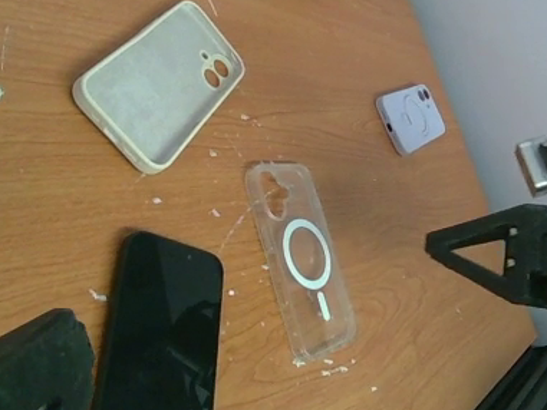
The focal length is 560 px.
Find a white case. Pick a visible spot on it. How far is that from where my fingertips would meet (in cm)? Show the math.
Where the fingertips would meet: pixel (353, 343), depth ≈ 9.5 cm
White case: pixel (151, 96), depth ≈ 38.1 cm
Forward = object depth − fingertip depth = 38.1 − 9.5 = 28.6 cm
Right of the fingertips ≈ -13.3 cm
Down from the fingertips ≈ -6.3 cm
Straight-line distance = √(forward² + right² + down²) = √(28.6² + (-13.3)² + (-6.3)²) = 32.2 cm
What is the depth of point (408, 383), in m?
0.50
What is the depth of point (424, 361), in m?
0.54
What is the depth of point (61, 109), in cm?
32.6
